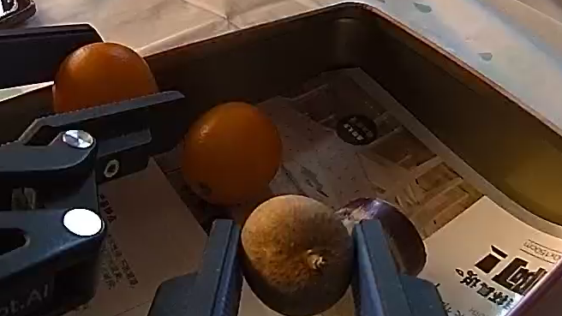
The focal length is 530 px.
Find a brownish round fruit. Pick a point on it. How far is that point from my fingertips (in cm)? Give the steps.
Where the fingertips would meet: at (295, 243), depth ~ 12.9 cm
Brownish round fruit: at (296, 244), depth ~ 10.6 cm
Forward = object depth - fingertip depth = 10.6 - 12.9 = -2.3 cm
Right of the fingertips ~ 0.0 cm
Down from the fingertips ~ -0.6 cm
Distance = sqrt(forward**2 + right**2 + down**2) = sqrt((-2.3)**2 + 0.0**2 + (-0.6)**2) = 2.4 cm
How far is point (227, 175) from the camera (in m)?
0.181
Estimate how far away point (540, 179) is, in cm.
19.0
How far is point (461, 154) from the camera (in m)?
0.225
